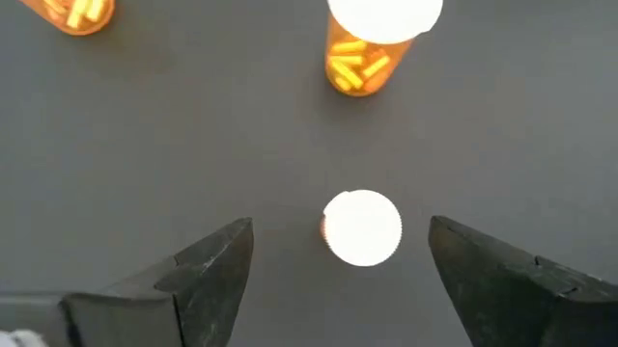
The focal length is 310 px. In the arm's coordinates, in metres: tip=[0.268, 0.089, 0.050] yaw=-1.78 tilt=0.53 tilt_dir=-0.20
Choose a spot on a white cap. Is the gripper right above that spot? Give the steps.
White cap: pixel (361, 226)
Going straight down, the gripper lands at: (340, 227)
Gap right in the picture ≈ 0.007 m
Gap up in the picture ≈ 0.000 m
Picture right, in the arm's axes = (cos(yaw), sin(yaw)) = (cos(-1.78), sin(-1.78)) = (-0.208, -0.978)
Picture up, in the arm's axes = (-sin(yaw), cos(yaw)) = (0.978, -0.208)
Move = gap right * picture right + gap up * picture up = 0.007 * (-0.208, -0.978) + 0.000 * (0.978, -0.208) = (-0.001, -0.007) m
Goal = tip + move = (0.268, 0.089) + (-0.001, -0.007) = (0.267, 0.082) m
Length of the move = sqrt((-0.001)^2 + (-0.007)^2) = 0.007 m
Lined up (within 0.02 m)? 0.007 < 0.02, so yes
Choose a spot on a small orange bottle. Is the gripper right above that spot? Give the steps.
Small orange bottle: pixel (374, 27)
Going straight down, the gripper lands at: (340, 227)
Gap right in the picture ≈ 0.014 m
Gap up in the picture ≈ 0.077 m
Picture right, in the arm's axes = (cos(yaw), sin(yaw)) = (cos(-1.78), sin(-1.78)) = (-0.208, -0.978)
Picture up, in the arm's axes = (-sin(yaw), cos(yaw)) = (0.978, -0.208)
Move = gap right * picture right + gap up * picture up = 0.014 * (-0.208, -0.978) + 0.077 * (0.978, -0.208) = (0.072, -0.030) m
Goal = tip + move = (0.268, 0.089) + (0.072, -0.030) = (0.340, 0.059) m
Length of the move = sqrt(0.072^2 + (-0.030)^2) = 0.078 m
Lined up (within 0.02 m)? 0.078 >= 0.02, so no
